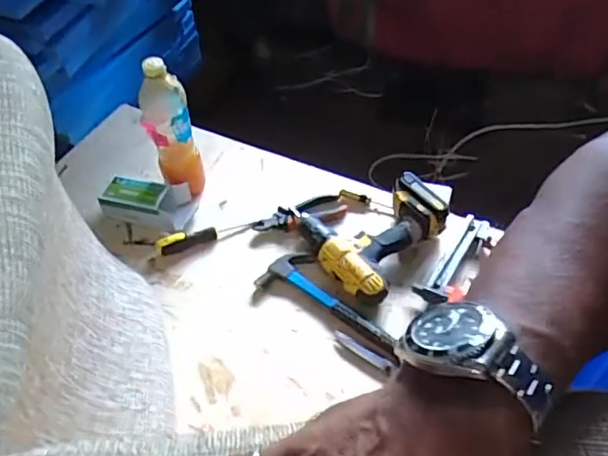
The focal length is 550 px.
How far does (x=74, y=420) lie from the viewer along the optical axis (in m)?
0.60

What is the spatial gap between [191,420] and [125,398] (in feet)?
0.44

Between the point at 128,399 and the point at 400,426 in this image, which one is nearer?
the point at 400,426

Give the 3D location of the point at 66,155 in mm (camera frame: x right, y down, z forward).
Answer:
(-480, -147, 1121)

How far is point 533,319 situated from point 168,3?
1.27 metres

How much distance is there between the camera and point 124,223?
39.52 inches

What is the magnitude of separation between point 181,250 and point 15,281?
574 millimetres

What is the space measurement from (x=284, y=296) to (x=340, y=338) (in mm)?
116

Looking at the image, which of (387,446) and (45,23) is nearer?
(387,446)

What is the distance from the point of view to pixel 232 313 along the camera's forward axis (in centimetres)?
88.4

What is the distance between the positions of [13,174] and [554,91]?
1707 millimetres

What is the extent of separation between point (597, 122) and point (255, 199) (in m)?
1.30

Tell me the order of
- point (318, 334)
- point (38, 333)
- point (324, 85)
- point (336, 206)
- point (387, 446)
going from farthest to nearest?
point (324, 85)
point (336, 206)
point (318, 334)
point (38, 333)
point (387, 446)

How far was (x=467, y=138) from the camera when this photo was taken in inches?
68.46

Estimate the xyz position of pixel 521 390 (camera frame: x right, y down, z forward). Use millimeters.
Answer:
(87, 65, 222)

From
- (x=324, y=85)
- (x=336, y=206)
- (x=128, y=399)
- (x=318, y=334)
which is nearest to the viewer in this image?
(x=128, y=399)

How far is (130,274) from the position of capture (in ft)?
2.70

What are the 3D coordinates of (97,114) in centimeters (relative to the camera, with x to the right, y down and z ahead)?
(-43.7, -23.9, 116.9)

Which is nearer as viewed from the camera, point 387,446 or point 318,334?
point 387,446

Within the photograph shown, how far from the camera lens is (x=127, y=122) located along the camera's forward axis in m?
1.18

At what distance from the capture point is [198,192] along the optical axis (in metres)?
1.03

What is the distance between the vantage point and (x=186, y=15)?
4.570 ft

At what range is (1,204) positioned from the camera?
40.3 cm
